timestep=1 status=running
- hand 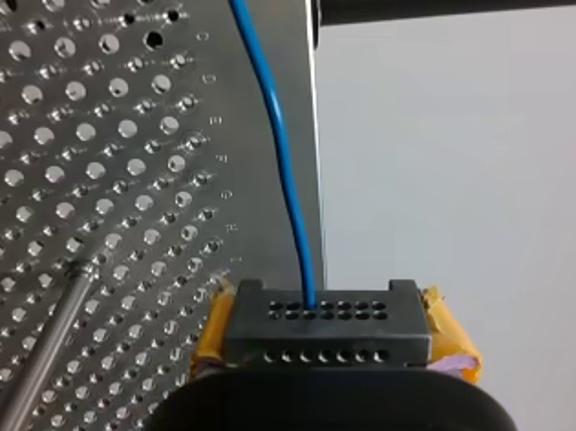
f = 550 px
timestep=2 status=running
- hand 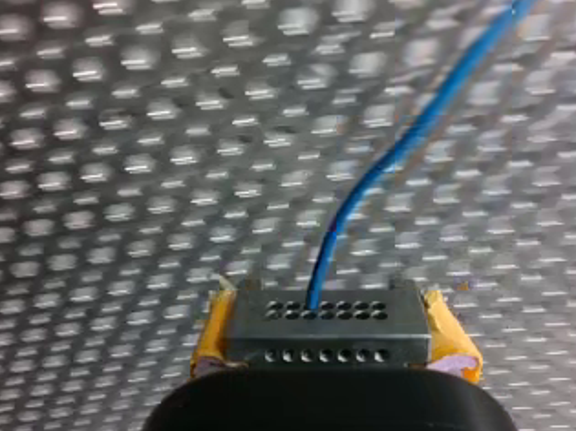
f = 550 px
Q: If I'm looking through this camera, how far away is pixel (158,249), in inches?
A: 10.0
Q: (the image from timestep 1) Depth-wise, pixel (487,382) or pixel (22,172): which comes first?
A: pixel (22,172)
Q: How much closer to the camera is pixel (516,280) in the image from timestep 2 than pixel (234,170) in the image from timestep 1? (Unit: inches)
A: 1.7
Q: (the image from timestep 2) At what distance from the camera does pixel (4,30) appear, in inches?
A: 8.1
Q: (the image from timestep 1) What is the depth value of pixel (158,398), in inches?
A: 13.7
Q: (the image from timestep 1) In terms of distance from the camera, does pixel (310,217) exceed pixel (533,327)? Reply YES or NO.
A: NO.
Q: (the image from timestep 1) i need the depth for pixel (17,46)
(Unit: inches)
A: 10.2
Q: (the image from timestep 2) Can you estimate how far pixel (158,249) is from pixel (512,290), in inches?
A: 6.5
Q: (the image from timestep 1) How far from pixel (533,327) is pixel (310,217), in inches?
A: 38.9
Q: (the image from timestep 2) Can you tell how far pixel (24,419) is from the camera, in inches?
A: 13.1
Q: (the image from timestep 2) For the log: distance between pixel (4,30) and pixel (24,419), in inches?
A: 9.1
